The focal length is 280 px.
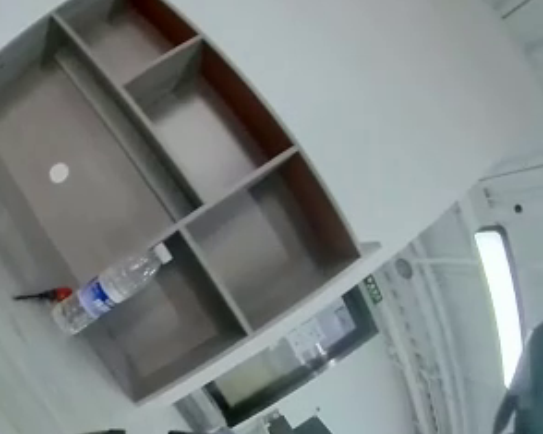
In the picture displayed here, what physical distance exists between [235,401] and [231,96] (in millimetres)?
3351

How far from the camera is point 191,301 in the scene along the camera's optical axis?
58.1 cm

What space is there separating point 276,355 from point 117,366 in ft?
10.03

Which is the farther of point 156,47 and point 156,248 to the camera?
point 156,47

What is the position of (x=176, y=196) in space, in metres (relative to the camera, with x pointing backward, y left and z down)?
(-0.598, 0.199, -0.051)

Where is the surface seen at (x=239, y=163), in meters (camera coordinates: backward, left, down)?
(-0.662, 0.069, -0.122)

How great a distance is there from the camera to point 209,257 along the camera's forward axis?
1.992 feet

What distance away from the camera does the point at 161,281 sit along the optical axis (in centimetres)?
56.7

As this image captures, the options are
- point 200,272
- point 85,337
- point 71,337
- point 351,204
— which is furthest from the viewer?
point 351,204

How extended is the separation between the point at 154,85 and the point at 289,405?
3.57m

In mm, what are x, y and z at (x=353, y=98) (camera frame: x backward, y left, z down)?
(-791, -224, -307)

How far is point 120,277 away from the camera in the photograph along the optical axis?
1.196ft

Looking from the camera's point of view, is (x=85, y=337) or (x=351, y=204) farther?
(x=351, y=204)

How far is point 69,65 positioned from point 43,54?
72 mm

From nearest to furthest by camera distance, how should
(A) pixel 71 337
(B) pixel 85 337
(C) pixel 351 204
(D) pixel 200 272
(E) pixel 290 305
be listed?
(A) pixel 71 337 < (B) pixel 85 337 < (E) pixel 290 305 < (D) pixel 200 272 < (C) pixel 351 204

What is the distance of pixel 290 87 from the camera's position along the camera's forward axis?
2.431 ft

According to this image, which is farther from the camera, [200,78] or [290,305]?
[200,78]

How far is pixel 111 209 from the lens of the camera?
21.94 inches

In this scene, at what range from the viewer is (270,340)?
0.62m

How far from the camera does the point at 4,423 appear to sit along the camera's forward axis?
12.0 centimetres

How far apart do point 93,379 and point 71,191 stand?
43.5 cm

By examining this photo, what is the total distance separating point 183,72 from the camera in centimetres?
61.6

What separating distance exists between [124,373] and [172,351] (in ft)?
0.42
